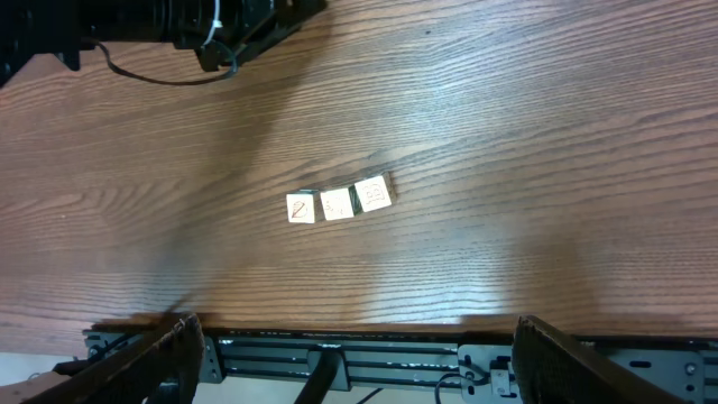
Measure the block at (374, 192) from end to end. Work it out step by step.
Physical size ~ 3.4 cm
Endpoints: (359, 198), (392, 187)
Apparent size = sqrt((392 - 359)**2 + (198 - 187)**2) = 35 px
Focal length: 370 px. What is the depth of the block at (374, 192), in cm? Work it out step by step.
Distance from the camera = focal length * physical size / apparent size = 370 * 3.4 / 35 = 35.9 cm
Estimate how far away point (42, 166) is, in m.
0.53
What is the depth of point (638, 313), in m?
0.33
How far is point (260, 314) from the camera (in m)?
0.47
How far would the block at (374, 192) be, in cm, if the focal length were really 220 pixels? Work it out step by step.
Distance from the camera = focal length * physical size / apparent size = 220 * 3.4 / 35 = 21.4 cm
